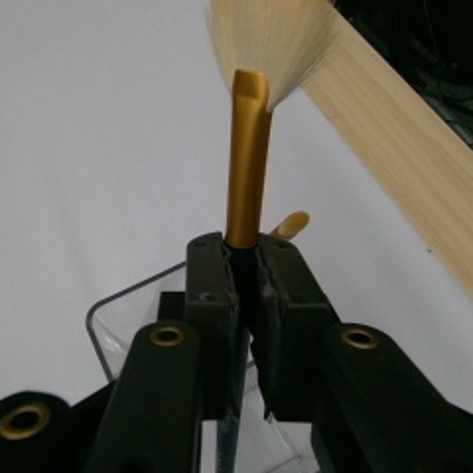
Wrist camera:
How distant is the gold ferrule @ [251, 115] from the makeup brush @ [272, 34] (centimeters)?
Approximately 1.6 centimeters

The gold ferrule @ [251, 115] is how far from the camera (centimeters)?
Approximately 8.4 centimeters

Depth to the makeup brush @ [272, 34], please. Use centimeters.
Approximately 8.3 centimeters

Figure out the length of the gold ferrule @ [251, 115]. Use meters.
Approximately 0.037 meters

